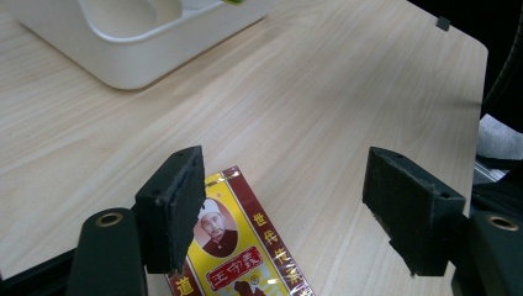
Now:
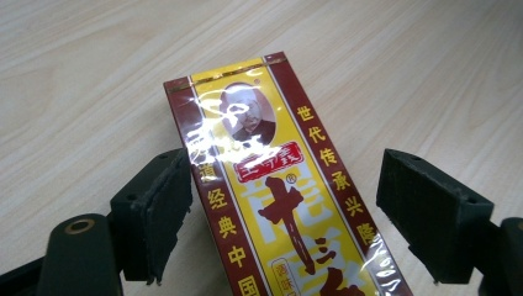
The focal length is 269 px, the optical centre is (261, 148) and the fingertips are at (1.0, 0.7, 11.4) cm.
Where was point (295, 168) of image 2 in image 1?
[257, 270]
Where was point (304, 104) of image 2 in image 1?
[258, 211]
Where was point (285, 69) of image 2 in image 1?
[240, 182]
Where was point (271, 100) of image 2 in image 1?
[232, 210]
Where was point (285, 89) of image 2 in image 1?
[242, 199]
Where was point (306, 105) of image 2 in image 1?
[260, 212]
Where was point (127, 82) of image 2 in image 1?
[95, 197]
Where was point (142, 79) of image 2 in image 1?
[109, 193]
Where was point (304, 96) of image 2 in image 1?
[257, 204]
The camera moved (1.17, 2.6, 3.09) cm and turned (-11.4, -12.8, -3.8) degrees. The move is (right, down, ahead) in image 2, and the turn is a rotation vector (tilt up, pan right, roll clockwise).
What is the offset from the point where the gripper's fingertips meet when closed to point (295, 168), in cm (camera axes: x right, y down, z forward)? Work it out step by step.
Same point in image 1: (257, 270)
Lens distortion: small
Corrected for the turn = (257, 270) rotated by (11.4, 12.8, 3.8) degrees = (310, 213)
Shift in y = 213 - 168 = 45 px
Pixels from centre = 213 - 148 = 65 px
Depth = (focal length * move down - pixels from centre * move ahead) / shift = (269 * 2.6 - 65 * 3.09) / 45 = (699.4 - 200.85) / 45 = 498.55 / 45 = 11.1 cm
Right of the camera = (x - centre x) * depth / focal length = (295 - 261) * 11.1 / 269 = 1.4 cm
Down from the camera = (y - centre y) * depth / focal length = (168 - 148) * 11.1 / 269 = 0.8 cm
Offset = (right, down, depth) - fingertips = (1.4, 0.8, 11.1) - (1.0, 0.7, 11.4) = (0.4, 0.1, -0.3) cm
Is that point where the fingertips would close? yes
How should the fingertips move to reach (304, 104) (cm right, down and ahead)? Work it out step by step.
Same point in image 1: (258, 211)
Lens distortion: small
Corrected for the turn = (258, 211) rotated by (11.4, 12.8, 3.8) degrees = (316, 159)
Shift in y = 159 - 104 = 55 px
Pixels from centre = 159 - 148 = 11 px
Depth = (focal length * move down - pixels from centre * move ahead) / shift = (269 * 2.6 - 11 * 3.09) / 55 = (699.4 - 33.99) / 55 = 665.41 / 55 = 12.1 cm
Right of the camera = (x - centre x) * depth / focal length = (304 - 261) * 12.1 / 269 = 1.9 cm
Down from the camera = (y - centre y) * depth / focal length = (104 - 148) * 12.1 / 269 = -2.0 cm
Offset = (right, down, depth) - fingertips = (1.9, -2.0, 12.1) - (1.0, 0.7, 11.4) = (0.9, -2.7, 0.7) cm
Is that point where the fingertips would close? no
